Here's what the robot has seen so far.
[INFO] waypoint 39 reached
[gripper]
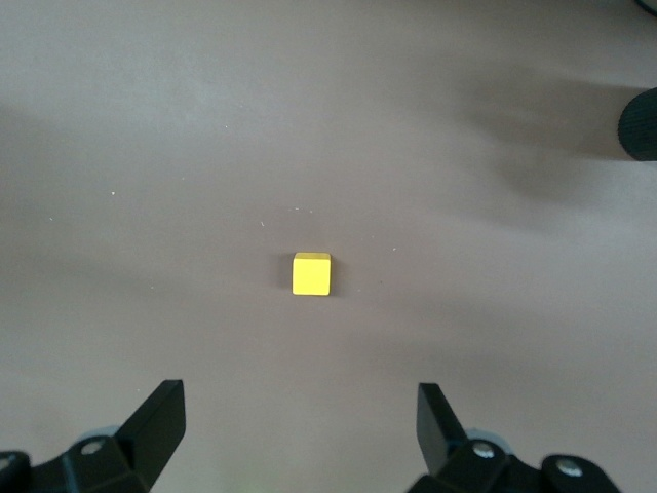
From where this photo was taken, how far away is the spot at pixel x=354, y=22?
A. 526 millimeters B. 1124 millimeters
A

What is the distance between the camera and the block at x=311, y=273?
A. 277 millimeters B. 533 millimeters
B

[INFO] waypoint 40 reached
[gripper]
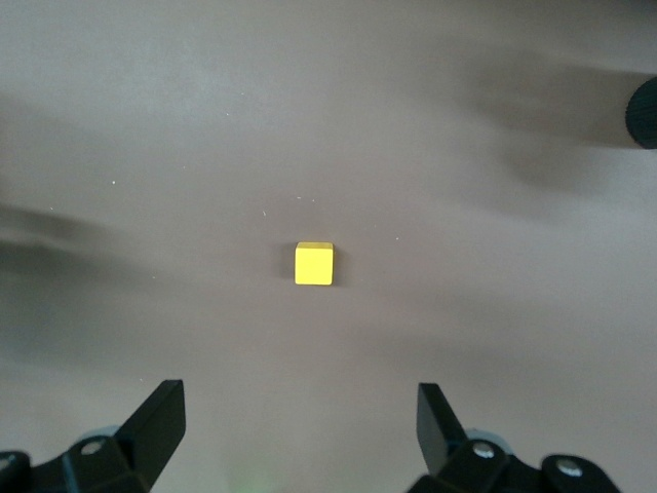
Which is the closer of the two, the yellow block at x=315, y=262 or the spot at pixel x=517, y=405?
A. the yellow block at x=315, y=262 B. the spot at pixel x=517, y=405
A

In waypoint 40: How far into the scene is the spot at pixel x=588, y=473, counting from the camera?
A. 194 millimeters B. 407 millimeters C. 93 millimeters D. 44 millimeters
C

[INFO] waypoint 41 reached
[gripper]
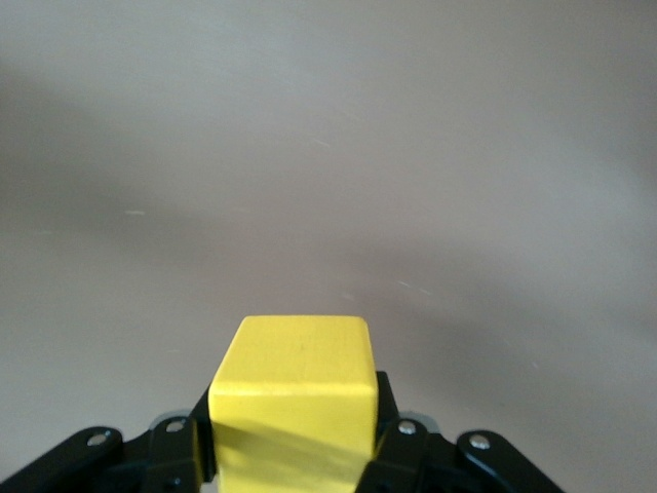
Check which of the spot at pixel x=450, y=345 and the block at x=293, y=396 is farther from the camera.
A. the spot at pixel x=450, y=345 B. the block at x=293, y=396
A

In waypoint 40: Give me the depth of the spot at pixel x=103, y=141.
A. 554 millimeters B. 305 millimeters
A

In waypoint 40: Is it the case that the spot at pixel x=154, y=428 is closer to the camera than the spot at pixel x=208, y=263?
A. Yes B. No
A

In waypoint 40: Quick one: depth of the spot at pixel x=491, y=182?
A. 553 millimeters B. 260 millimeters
A

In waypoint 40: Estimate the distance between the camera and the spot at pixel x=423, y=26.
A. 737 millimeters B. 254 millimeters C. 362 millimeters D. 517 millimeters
D

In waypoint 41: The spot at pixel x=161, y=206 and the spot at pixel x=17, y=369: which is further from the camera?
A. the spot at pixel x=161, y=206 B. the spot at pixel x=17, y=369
B

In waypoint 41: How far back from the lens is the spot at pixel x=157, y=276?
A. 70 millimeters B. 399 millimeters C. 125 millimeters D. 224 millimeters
B

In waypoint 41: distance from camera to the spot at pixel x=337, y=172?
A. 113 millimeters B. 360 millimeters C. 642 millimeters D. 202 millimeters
B

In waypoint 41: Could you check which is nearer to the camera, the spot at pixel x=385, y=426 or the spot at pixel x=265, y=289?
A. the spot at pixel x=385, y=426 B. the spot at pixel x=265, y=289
A

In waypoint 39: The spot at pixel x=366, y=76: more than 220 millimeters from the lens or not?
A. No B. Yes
B

